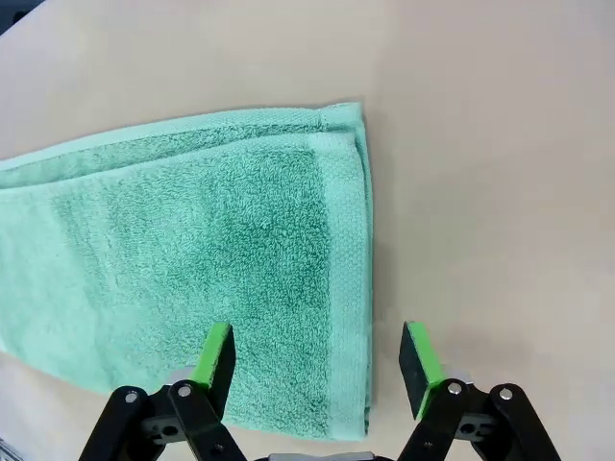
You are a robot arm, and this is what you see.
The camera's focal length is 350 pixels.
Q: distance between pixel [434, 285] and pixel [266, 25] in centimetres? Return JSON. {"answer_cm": 14.4}
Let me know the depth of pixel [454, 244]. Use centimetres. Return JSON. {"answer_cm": 15.0}
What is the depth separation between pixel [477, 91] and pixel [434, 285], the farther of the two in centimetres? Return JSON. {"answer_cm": 3.0}
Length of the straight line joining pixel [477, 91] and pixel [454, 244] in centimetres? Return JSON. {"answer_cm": 6.9}
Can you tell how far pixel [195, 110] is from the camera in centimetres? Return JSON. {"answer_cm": 15.5}
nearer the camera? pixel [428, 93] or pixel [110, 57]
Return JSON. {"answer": "pixel [428, 93]"}
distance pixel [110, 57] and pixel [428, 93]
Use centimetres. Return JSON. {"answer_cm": 16.7}
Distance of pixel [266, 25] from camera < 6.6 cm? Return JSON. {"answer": false}
